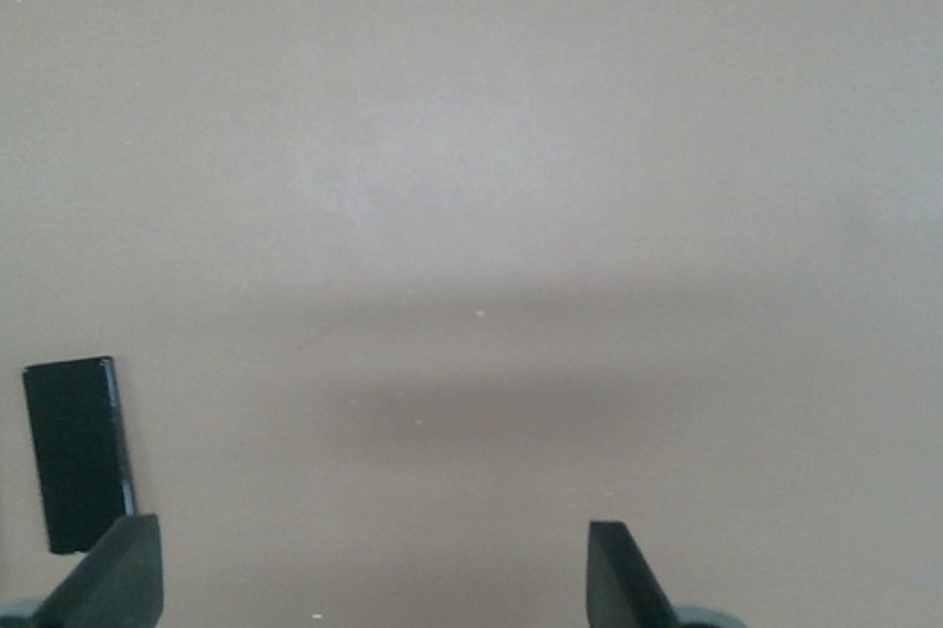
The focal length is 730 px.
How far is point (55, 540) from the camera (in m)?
0.585
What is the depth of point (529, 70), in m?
0.559
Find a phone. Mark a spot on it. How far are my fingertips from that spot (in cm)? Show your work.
Where the fingertips would meet: pixel (382, 536), depth ≈ 16.4 cm
Phone: pixel (75, 454), depth ≈ 57.9 cm
Forward = object depth − fingertip depth = 57.9 − 16.4 = 41.5 cm
Right of the fingertips ≈ -27.4 cm
Down from the fingertips ≈ 8.6 cm
Total distance = √(forward² + right² + down²) = √(41.5² + (-27.4)² + 8.6²) = 50.5 cm
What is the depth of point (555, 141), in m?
0.563
